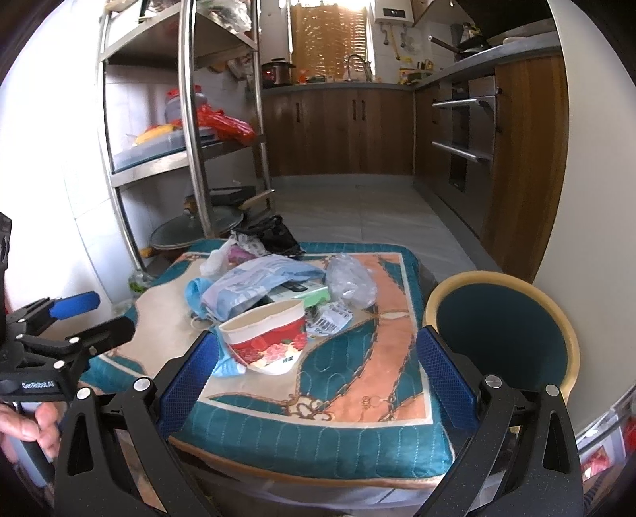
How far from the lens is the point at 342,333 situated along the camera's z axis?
30.9cm

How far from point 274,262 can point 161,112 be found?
0.90m

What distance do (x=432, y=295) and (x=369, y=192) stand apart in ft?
4.63

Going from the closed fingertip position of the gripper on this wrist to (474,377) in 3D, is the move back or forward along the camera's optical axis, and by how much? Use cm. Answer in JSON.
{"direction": "back", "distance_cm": 6.5}

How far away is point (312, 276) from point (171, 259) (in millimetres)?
512

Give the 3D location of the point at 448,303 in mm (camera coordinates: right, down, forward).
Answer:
(195, 60, 329)

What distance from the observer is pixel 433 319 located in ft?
0.89

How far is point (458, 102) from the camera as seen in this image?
0.68 meters

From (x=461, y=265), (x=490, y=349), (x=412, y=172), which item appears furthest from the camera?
(x=412, y=172)

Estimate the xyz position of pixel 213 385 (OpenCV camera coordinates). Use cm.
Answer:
(-12.3, 14.2, 24.0)

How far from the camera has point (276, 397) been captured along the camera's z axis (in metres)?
0.23

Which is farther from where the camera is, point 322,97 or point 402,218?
point 322,97

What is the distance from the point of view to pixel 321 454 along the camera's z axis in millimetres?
174

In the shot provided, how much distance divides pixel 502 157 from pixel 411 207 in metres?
0.79

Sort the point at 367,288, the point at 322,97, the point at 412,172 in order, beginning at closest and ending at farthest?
the point at 367,288 → the point at 322,97 → the point at 412,172

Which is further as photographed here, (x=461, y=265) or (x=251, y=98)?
(x=251, y=98)

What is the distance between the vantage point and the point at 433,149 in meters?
1.17

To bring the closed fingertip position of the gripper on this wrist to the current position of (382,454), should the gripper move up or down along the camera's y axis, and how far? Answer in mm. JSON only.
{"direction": "down", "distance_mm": 136}

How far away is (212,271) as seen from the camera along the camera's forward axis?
0.39 metres

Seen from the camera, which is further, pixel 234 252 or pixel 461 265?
pixel 461 265

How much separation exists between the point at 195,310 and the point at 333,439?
264 millimetres

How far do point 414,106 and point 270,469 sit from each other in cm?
189.7

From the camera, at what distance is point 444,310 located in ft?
1.07

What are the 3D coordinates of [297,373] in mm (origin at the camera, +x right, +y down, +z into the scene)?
(-25, 126, 260)

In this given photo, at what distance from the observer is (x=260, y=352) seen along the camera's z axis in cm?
24.2

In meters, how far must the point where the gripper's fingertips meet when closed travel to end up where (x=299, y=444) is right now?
0.14

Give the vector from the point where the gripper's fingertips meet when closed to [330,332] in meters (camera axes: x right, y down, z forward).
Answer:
(0.014, 0.048, 0.162)
